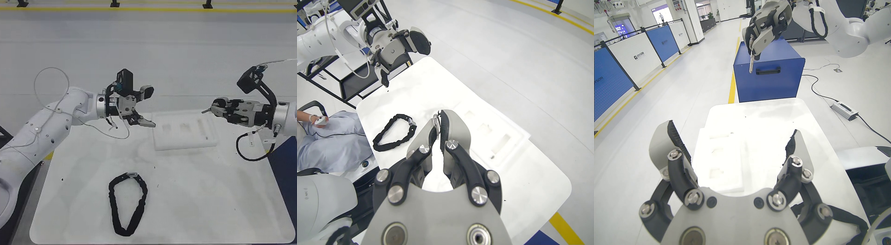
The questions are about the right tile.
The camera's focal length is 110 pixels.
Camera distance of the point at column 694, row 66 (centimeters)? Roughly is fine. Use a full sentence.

The point at column 694, row 66 sits 326 centimeters from the camera.

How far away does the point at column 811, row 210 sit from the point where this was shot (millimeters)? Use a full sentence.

The range from the camera to the point at column 811, row 210 is 65 millimeters.

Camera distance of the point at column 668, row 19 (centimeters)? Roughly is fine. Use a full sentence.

The point at column 668, row 19 sits 461 centimeters from the camera.

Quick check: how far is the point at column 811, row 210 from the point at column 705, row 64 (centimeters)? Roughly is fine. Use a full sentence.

The distance separating the point at column 811, row 210 and the point at column 705, row 64 is roughly 378 centimeters.

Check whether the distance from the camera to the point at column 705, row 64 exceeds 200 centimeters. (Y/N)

Y.

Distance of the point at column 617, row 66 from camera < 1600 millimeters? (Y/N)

N.

